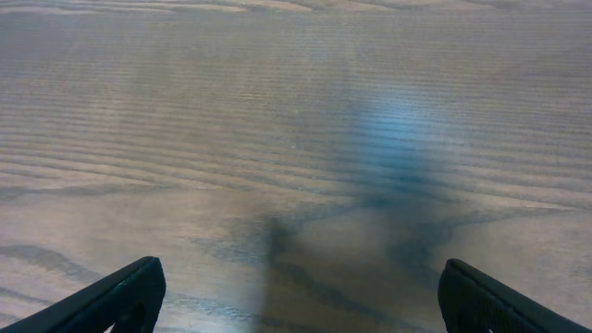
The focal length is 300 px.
Tell me how far into the scene the spot at pixel 249,169 sits, measured from the camera. In cm, please. -> It's roughly 21 cm from the lens.
Tell me the distance from the camera to the spot at pixel 464,231. In cm, please. -> Depth: 18 cm.
Distance, the spot at pixel 62,235 to the spot at pixel 85,147 (cm)? -> Around 7 cm.
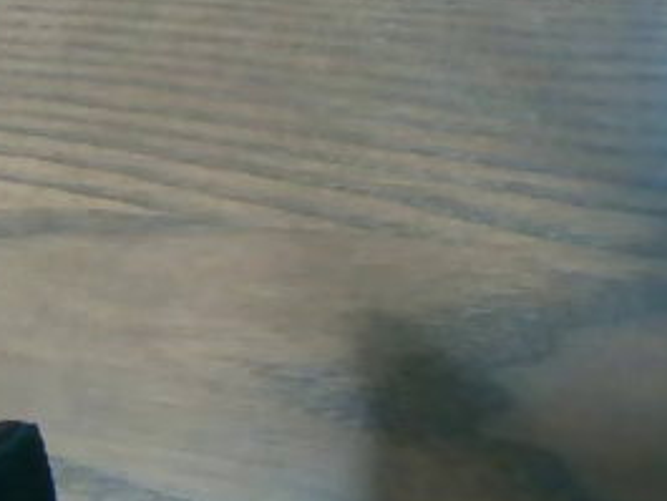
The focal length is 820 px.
Tell me how far into the scene the spot at pixel 222,152 sits, measured from the camera. In cm, please. -> It's roughly 22 cm from the lens.
Tell me the distance from the camera to the spot at pixel 643,41. In cm, please. -> Depth: 20 cm.
Distance, the spot at pixel 562,441 to the spot at pixel 617,8 (cm)? -> Around 11 cm.
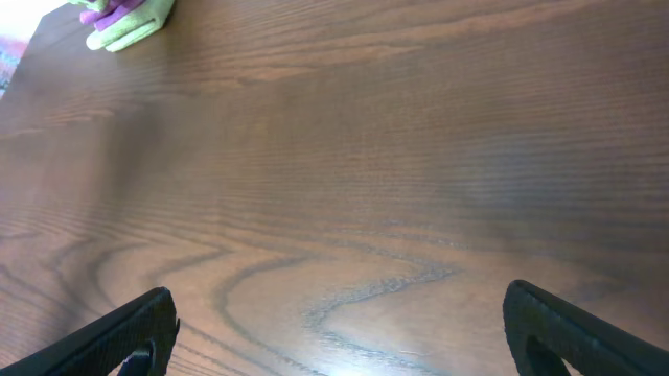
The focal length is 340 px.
Tell me how far into the scene the spot at pixel 75,307 sits, measured from the camera. In cm, please. -> It's roughly 38 cm from the lens.
Tell me the distance from the camera to the spot at pixel 488,312. In cm, please. -> Depth: 20 cm.
Distance, the spot at pixel 488,312 to the spot at pixel 296,70 (cm)? -> Around 27 cm.
